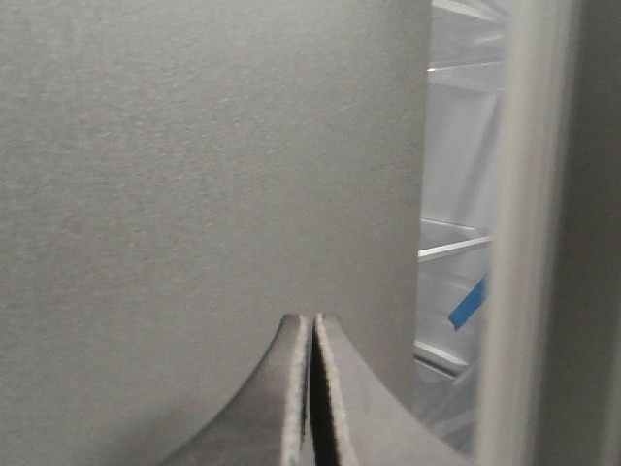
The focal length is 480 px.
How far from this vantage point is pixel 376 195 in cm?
33.3

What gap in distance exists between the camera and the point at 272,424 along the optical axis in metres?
0.069

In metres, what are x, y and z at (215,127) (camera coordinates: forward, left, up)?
(0.237, 0.047, 0.043)

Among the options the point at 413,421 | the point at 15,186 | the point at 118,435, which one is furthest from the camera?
the point at 118,435

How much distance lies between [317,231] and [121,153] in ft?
0.439

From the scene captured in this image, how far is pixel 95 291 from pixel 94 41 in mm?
104

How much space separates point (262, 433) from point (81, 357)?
174mm

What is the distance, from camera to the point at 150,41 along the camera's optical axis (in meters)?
0.209

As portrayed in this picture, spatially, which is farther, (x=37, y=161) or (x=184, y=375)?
(x=184, y=375)

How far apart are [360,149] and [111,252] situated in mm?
168

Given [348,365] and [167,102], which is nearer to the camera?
[348,365]

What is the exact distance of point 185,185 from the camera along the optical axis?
23.0 centimetres

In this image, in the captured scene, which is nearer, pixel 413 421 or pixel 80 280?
pixel 413 421

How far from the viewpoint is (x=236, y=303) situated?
0.266m

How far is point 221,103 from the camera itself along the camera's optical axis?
0.237 metres

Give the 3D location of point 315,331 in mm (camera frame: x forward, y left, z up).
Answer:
(102, -1, -25)

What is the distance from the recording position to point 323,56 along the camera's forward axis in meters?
0.280

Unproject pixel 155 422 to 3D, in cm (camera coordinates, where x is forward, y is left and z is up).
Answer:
(24.9, 8.0, -10.8)

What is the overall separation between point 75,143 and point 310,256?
15.4 centimetres

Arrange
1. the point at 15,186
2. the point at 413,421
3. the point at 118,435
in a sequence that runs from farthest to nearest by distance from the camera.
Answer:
the point at 118,435 > the point at 15,186 > the point at 413,421

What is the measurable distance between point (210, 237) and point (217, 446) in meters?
0.186

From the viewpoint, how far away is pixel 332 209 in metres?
0.305

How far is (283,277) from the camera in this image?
287 millimetres
